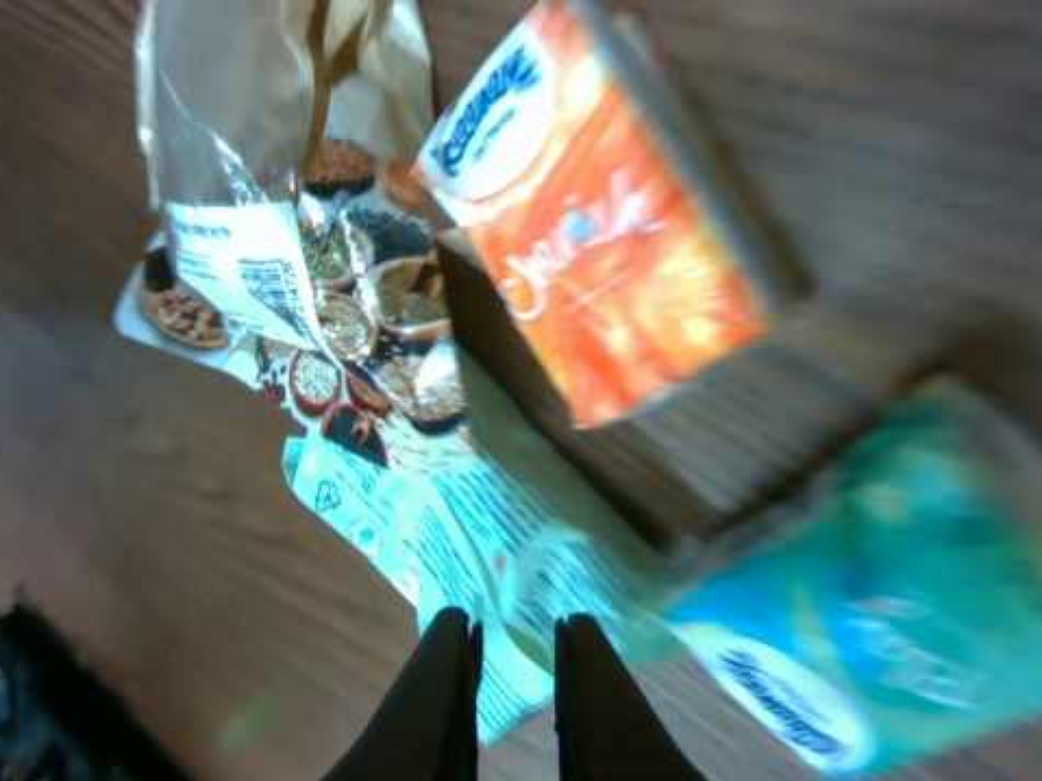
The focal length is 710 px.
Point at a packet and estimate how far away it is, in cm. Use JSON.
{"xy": [568, 170], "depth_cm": 13.2}
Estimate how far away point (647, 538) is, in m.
0.180
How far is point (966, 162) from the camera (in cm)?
12.5
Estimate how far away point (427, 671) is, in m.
0.072
